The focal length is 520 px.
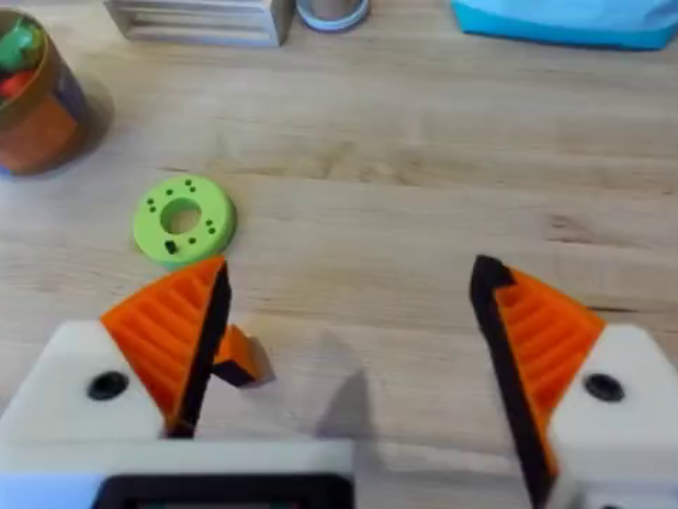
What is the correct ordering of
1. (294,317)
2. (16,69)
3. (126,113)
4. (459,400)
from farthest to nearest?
(126,113), (16,69), (294,317), (459,400)

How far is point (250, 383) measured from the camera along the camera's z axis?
0.421 metres

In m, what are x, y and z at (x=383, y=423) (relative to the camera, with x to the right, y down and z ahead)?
(0.034, 0.130, 0.401)

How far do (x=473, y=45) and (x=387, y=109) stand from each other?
0.122 metres

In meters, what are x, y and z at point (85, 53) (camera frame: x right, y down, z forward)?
(-0.285, -0.227, 0.580)

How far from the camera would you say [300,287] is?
45.0cm

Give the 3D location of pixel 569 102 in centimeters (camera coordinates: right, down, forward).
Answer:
(22.7, -15.0, 50.4)

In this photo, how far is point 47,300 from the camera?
0.463 m

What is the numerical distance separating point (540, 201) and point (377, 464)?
0.267 meters

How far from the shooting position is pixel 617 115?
49.4cm

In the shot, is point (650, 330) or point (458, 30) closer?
point (650, 330)

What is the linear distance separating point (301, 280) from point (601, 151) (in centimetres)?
30.3

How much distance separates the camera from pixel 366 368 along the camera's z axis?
0.418m

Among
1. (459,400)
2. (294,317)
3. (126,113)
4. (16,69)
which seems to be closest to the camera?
(459,400)

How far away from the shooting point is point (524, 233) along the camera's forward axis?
453 millimetres

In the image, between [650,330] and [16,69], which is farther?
[16,69]

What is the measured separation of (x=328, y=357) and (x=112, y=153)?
30.4 cm

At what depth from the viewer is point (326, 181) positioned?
0.490 m

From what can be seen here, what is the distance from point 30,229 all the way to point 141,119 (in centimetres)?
15.3

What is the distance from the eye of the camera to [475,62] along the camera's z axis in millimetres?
532

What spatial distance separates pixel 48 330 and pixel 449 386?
13.52 inches

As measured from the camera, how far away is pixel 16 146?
1.526ft
